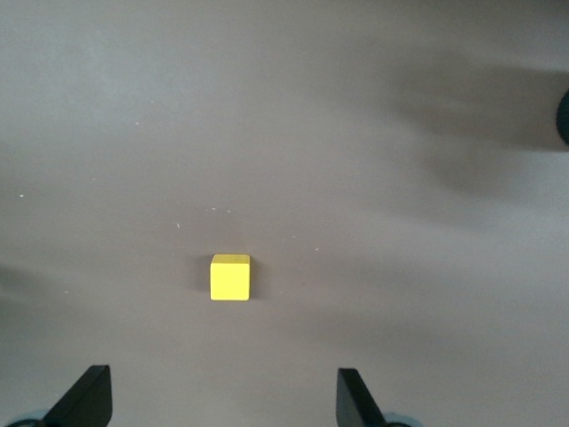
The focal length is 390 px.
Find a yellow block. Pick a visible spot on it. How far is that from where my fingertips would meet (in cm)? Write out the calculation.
Where the fingertips would meet: at (227, 377), depth ≈ 16.4 cm
Yellow block: at (229, 268), depth ≈ 48.8 cm
Ahead = object depth − fingertip depth = 48.8 − 16.4 = 32.4 cm
Right of the fingertips ≈ -1.9 cm
Down from the fingertips ≈ -2.1 cm
Straight-line distance = √(ahead² + right² + down²) = √(32.4² + (-1.9)² + (-2.1)²) = 32.5 cm
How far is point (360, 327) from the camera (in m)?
0.553
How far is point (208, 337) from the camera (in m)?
0.562
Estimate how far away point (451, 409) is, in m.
0.577
